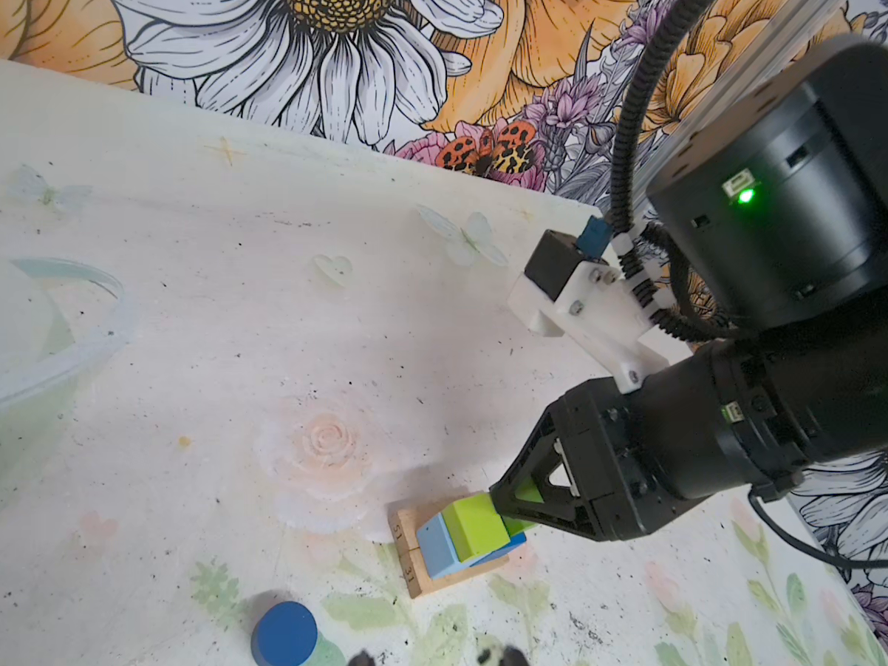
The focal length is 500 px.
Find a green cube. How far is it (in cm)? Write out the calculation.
Pixel: (479, 534)
Opposite edges: (450, 537), (500, 515)
Size in the image = √((500 - 450)² + (537 - 515)²) = 55 px
Actual size ≈ 3.3 cm
Depth = focal length × actual size / size in the image = 500 × 3.3 / 55 = 30.0 cm
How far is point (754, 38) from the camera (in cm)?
65.7
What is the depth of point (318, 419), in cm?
34.1
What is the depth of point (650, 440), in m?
0.220
